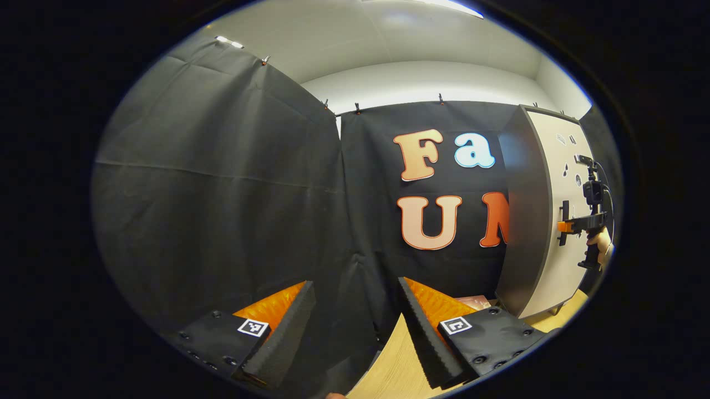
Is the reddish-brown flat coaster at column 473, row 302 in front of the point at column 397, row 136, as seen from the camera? yes
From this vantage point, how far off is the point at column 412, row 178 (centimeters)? 95.9 cm
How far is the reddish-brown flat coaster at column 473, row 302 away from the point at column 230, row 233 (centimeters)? 99.0 cm
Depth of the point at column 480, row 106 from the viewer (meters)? 0.790 m
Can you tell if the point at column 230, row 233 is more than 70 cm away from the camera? no
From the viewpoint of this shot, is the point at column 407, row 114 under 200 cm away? yes
